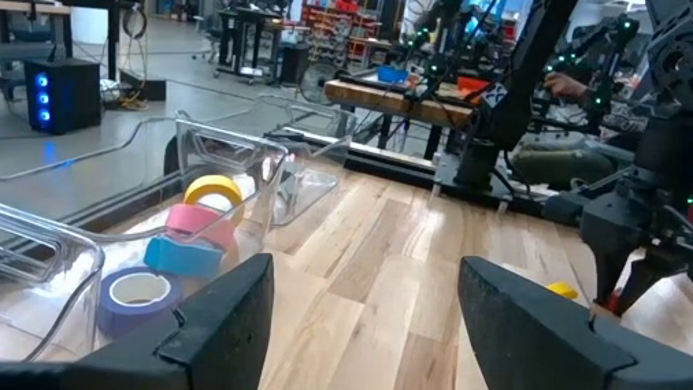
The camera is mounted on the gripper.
Operator: So how far away from us is the spot at pixel (352, 260) in this picture?
Robot: Looks like 48.5 centimeters.
Operator: What's the straight distance from the spot at pixel (352, 260) over to the spot at pixel (281, 334)?
Robot: They're about 15.0 centimeters apart.
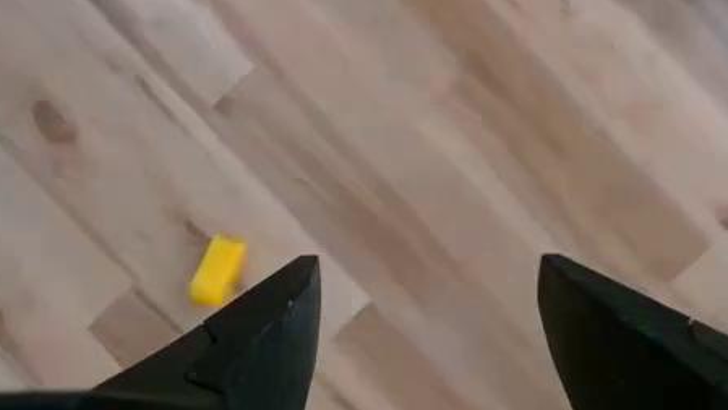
Operator: So how far away from us is the spot at pixel (722, 201) in this picture?
Robot: Looks like 29.8 centimeters.
Operator: What's the straight distance from the spot at pixel (304, 146) over to the spot at pixel (373, 376)?
Robot: They're about 14.0 centimeters apart.
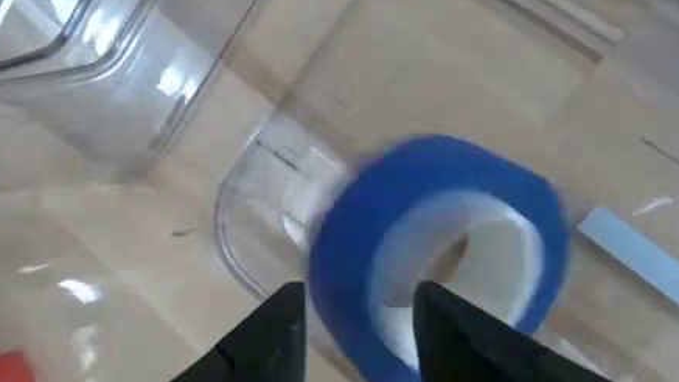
Operator: So how far away from us is the spot at pixel (426, 11) in this picture?
Robot: Looks like 15.6 centimeters.
Operator: What's the straight distance from the spot at pixel (609, 103) over to the spot at pixel (387, 53)?
Robot: They're about 6.5 centimeters apart.
